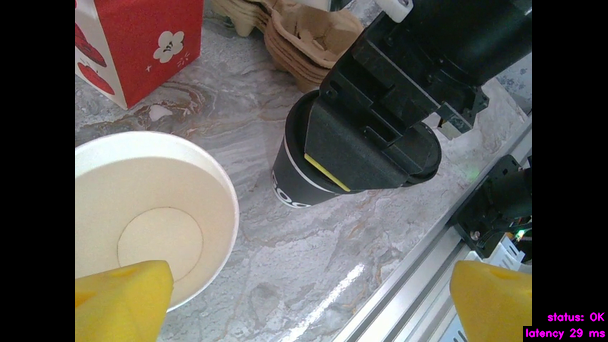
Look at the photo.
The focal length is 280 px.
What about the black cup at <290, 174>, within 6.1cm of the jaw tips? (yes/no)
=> No.
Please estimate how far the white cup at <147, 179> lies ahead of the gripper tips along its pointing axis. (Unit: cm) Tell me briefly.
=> 8.7cm more.
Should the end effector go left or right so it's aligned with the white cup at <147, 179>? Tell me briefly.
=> Left for the white cup at <147, 179>.
